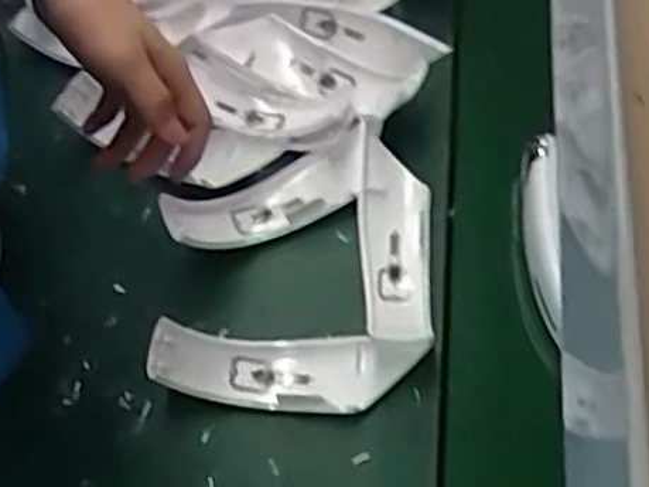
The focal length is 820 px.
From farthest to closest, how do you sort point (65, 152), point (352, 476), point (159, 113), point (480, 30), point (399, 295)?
1. point (480, 30)
2. point (65, 152)
3. point (399, 295)
4. point (352, 476)
5. point (159, 113)

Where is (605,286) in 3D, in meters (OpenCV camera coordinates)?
(0.043, 0.007, 0.125)

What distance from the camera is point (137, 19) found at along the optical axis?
1.465 feet

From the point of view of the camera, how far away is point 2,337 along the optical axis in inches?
20.98

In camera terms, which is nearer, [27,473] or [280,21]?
[27,473]

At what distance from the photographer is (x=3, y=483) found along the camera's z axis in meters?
0.549

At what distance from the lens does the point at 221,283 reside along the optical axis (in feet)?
1.952

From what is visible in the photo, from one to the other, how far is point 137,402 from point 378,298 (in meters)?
0.181

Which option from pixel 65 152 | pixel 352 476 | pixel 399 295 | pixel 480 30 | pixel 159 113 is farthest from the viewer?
pixel 480 30

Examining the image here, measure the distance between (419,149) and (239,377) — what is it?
22.0cm

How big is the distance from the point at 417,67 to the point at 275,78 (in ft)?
0.384

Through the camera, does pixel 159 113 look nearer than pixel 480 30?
Yes

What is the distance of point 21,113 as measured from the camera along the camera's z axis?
0.659 metres

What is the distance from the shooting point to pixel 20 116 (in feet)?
2.153

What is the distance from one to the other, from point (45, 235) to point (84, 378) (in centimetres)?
13.0

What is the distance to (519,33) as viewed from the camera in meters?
0.842

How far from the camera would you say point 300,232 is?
0.608 m

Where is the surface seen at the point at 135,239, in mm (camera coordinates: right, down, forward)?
(-143, -3, 620)

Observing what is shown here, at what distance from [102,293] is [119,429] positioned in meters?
0.104

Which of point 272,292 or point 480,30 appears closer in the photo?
point 272,292

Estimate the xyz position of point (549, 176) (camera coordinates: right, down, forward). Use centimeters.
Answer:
(16.3, -4.9, 58.8)

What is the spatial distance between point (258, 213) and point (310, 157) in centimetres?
5.8

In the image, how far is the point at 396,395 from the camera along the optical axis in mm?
555
